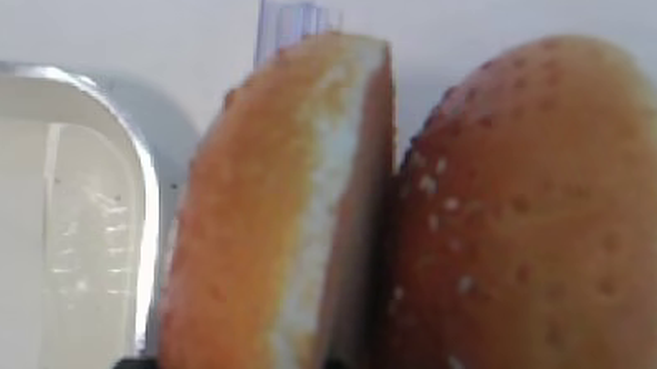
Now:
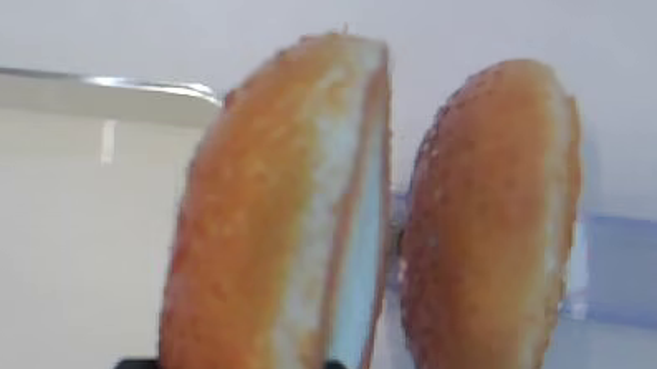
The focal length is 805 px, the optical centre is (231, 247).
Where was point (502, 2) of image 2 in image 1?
out of view
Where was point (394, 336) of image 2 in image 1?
out of view
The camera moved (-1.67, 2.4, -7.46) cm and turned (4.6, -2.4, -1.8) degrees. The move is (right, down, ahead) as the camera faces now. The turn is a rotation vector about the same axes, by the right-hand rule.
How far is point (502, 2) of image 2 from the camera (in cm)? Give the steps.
In image 1: out of view, so can't triangulate
Estimated depth ≈ 25.6 cm
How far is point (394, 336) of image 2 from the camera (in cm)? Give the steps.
In image 1: out of view, so can't triangulate
Estimated depth ≈ 26.3 cm
